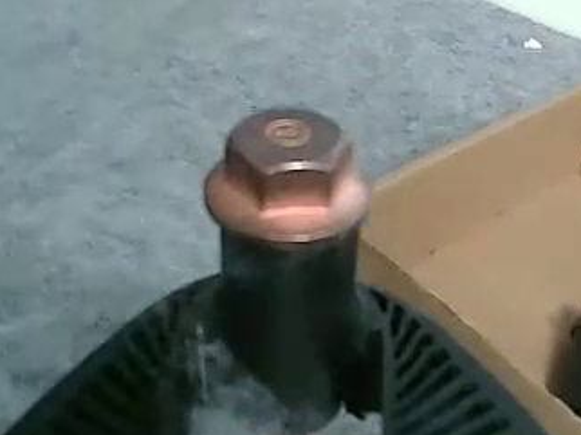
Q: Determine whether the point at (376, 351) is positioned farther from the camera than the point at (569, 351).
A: Nope.
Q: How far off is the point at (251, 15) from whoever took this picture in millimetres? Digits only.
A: 428
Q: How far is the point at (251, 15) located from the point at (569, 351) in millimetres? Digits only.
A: 245
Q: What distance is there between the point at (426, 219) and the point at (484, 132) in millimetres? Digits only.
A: 36
